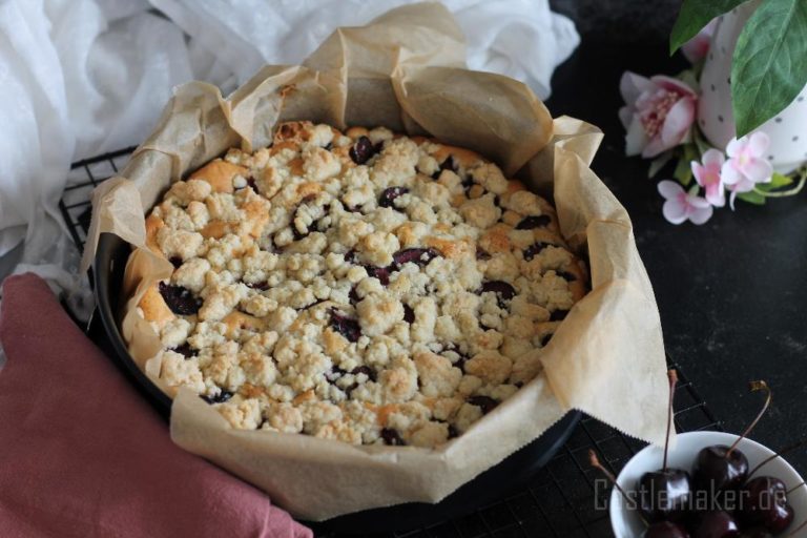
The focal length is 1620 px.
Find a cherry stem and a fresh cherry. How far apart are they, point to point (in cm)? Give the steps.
Cherry stem: at (669, 409), depth ≈ 80.0 cm
Fresh cherry: at (665, 480), depth ≈ 80.1 cm
Difference in the image plane ≈ 3.5 cm
Depth difference = 80.1 - 80.0 = 0.1 cm
Straight-line distance = √(difference in the image plane² + depth difference²) = √(3.5² + 0.1²) = 3.5 cm
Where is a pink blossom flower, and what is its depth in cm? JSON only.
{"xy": [655, 112], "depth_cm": 105.5}
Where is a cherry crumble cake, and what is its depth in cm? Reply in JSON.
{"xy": [355, 286], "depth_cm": 89.2}
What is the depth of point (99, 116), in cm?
103.6
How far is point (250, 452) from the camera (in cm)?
78.2
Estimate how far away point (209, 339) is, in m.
0.864
